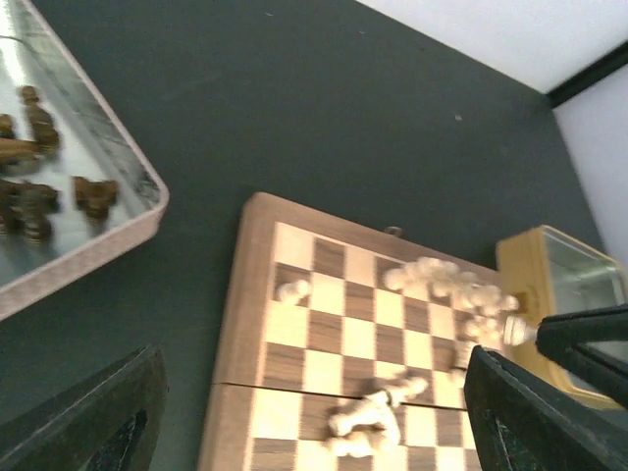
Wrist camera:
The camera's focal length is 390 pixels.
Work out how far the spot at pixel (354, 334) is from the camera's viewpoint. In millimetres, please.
299 mm from the camera.
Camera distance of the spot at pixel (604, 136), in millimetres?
Somewhere near 702 mm.
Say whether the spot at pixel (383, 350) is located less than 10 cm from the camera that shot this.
No.
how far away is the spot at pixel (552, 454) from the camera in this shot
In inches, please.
Close to 2.4 in.
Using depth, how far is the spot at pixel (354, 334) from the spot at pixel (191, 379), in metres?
Best guess: 0.123 m.
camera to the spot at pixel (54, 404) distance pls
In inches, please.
Roughly 2.5 in from the viewpoint.
